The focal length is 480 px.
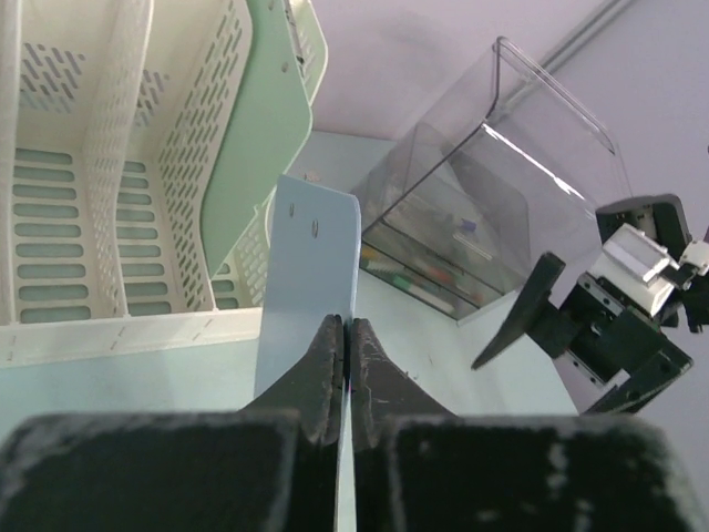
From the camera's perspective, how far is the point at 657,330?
36.4cm

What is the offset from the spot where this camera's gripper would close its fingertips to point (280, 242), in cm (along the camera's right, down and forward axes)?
(-2.8, -2.8, 3.7)

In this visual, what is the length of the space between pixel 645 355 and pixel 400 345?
0.370m

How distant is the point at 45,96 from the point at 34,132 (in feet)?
0.177

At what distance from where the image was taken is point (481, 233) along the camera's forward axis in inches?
25.03

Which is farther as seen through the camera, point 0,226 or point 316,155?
point 316,155

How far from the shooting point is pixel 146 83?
1.650ft

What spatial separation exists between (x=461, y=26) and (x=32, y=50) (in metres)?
0.584

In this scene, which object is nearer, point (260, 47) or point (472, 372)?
point (260, 47)

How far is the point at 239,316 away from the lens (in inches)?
19.04

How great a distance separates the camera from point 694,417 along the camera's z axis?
786mm

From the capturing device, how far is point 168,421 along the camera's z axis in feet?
0.113

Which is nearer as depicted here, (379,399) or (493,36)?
(379,399)

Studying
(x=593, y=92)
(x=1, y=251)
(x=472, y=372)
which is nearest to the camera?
(x=1, y=251)

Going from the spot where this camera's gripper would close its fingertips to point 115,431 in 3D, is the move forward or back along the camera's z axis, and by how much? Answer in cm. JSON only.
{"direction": "back", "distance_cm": 11.5}

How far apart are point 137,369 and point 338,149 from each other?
517 millimetres

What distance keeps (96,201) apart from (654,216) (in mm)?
543

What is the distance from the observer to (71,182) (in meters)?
0.527

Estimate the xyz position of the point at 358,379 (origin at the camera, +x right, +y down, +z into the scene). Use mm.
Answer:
(1, 23, 95)

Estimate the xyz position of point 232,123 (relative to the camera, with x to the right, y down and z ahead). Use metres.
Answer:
(-0.113, -0.132, 0.441)

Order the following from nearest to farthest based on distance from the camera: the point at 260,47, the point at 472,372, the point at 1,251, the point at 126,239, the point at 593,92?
the point at 260,47 < the point at 1,251 < the point at 126,239 < the point at 472,372 < the point at 593,92

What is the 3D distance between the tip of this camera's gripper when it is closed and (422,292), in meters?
0.616

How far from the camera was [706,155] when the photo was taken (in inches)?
29.47

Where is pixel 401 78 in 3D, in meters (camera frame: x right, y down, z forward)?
(0.080, -0.318, 0.805)

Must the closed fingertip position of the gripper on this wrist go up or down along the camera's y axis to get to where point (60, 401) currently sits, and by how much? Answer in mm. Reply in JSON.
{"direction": "down", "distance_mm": 104}

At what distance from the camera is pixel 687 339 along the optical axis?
78.6 centimetres

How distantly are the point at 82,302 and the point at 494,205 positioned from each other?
47.6cm
